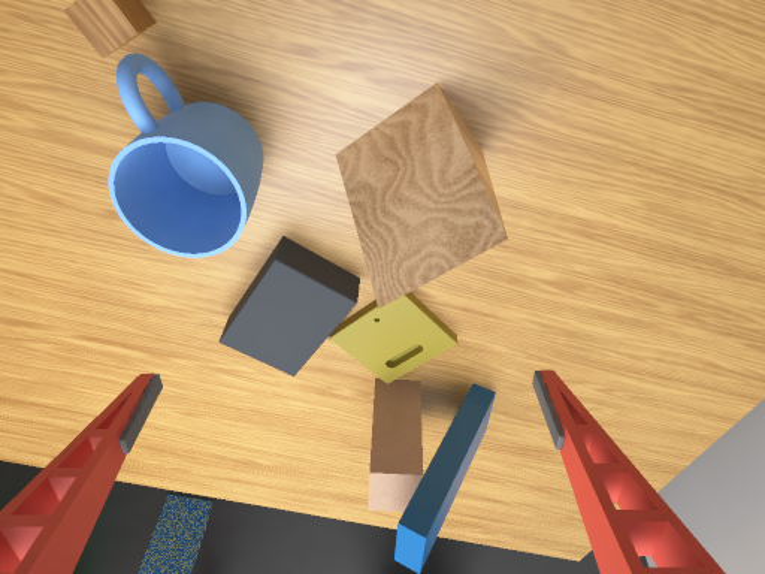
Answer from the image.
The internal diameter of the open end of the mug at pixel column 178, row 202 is 7.1 cm.
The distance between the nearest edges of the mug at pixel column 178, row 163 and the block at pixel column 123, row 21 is 0.8 cm.
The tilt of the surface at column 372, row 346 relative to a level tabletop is 0°.
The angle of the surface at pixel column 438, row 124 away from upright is 28°.
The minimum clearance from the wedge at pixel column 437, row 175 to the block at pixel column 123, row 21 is 12.8 cm.
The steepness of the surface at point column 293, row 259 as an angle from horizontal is 89°.
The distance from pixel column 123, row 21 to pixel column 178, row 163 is 9.5 cm.
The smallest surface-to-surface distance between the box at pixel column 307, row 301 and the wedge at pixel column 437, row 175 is 5.9 cm.
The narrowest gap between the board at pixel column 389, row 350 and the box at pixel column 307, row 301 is 0.9 cm.
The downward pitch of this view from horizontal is 52°.
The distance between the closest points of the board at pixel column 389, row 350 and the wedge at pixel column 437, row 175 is 6.4 cm.
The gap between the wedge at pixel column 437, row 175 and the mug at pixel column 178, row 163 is 4.8 cm.
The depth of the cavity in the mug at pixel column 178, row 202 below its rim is 6.7 cm.
